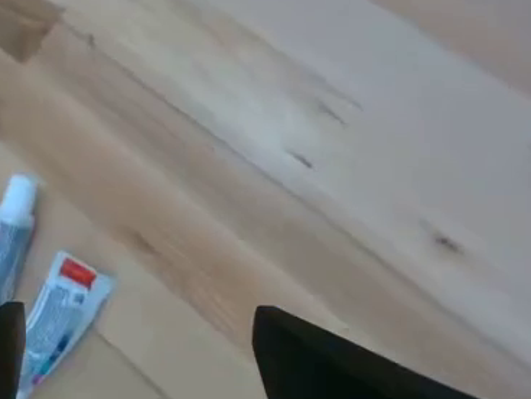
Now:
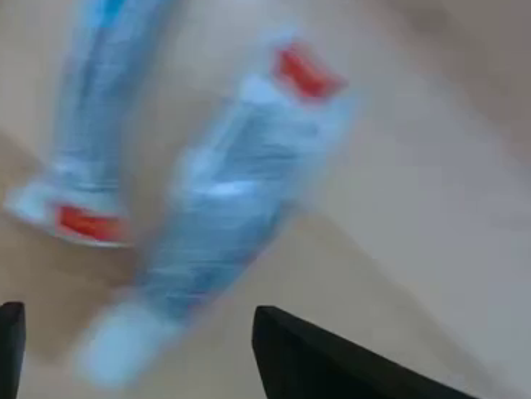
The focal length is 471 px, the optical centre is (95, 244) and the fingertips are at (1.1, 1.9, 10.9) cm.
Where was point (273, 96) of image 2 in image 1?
[59, 283]
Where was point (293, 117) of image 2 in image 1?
[67, 294]
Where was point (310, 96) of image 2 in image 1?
[78, 282]
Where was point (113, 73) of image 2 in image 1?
out of view
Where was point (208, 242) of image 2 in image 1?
[39, 350]
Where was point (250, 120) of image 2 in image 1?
[48, 297]
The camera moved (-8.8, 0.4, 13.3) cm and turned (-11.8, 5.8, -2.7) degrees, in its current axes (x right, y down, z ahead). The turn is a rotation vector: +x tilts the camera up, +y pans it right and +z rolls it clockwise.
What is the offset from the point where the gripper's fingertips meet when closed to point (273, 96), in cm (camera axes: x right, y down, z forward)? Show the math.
Same point in image 1: (59, 283)
Lens distortion: small
Without the rotation = (59, 283) rotated by (11.8, -5.8, 2.7) degrees = (11, 183)
Disparity in x = 11 - 273 = -262 px
Pixels from centre = 11 - 95 = -84 px
Depth = (focal length * move right - pixels from centre * move ahead) / disparity = (471 * (-8.8) - (-84) * 13.3) / (-262) = (-4144.8 - (-1117.2)) / (-262) = -3027.6 / (-262) = 11.6 cm
Right of the camera = (x - centre x) * depth / focal length = (273 - 95) * 11.6 / 471 = 4.4 cm
Down from the camera = (y - centre y) * depth / focal length = (96 - 244) * 11.6 / 471 = -3.6 cm
From the fingertips = (right, down, depth) - fingertips = (4.4, -3.6, 11.6) - (1.1, 1.9, 10.9) = (3.3, -5.5, 0.7) cm
Between the fingers? no
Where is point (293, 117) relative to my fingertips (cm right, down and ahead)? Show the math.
Same point in image 1: (67, 294)
Lens distortion: small
Without the rotation = (67, 294) rotated by (11.8, -5.8, 2.7) degrees = (19, 194)
Disparity in x = 19 - 293 = -274 px
Pixels from centre = 19 - 95 = -76 px
Depth = (focal length * move right - pixels from centre * move ahead) / disparity = (471 * (-8.8) - (-76) * 13.3) / (-274) = (-4144.8 - (-1010.8)) / (-274) = -3134 / (-274) = 11.4 cm
Right of the camera = (x - centre x) * depth / focal length = (293 - 95) * 11.4 / 471 = 4.8 cm
Down from the camera = (y - centre y) * depth / focal length = (117 - 244) * 11.4 / 471 = -3.1 cm
From the fingertips = (right, down, depth) - fingertips = (4.8, -3.1, 11.4) - (1.1, 1.9, 10.9) = (3.7, -5.0, 0.5) cm
Between the fingers? no
